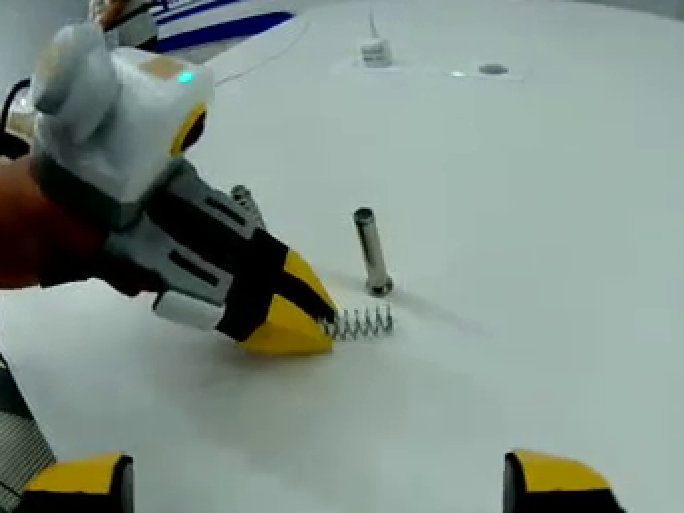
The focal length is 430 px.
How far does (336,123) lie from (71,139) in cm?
35.0

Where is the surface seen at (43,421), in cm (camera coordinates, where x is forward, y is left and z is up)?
(23.6, 21.7, -12.1)

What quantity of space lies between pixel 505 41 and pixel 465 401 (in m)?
0.594

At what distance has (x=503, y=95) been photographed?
43.1 cm

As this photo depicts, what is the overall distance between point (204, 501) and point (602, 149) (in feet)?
1.314

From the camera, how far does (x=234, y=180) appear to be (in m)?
0.414

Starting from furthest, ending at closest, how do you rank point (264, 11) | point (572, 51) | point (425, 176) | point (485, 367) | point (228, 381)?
point (264, 11), point (572, 51), point (425, 176), point (228, 381), point (485, 367)

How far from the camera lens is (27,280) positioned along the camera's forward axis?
17.6 cm

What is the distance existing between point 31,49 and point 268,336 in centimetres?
481.8

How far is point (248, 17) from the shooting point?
109.95 inches

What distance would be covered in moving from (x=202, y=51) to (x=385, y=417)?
3.854m

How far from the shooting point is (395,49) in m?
0.630

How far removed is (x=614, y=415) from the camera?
0.167 m

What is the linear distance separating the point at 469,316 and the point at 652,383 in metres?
0.114

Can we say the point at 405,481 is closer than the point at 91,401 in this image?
Yes

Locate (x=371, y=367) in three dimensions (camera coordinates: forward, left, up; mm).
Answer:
(224, -16, -60)

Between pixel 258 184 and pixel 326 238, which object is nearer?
pixel 326 238

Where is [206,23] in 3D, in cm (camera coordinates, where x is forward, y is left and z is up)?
(304.8, 111.8, 197.4)

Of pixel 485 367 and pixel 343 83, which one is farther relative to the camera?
pixel 343 83

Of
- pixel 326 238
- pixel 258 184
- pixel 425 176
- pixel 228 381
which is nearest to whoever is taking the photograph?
pixel 228 381

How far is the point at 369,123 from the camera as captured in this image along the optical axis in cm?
43.9

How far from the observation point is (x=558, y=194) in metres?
0.291

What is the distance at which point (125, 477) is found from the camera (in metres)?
0.078
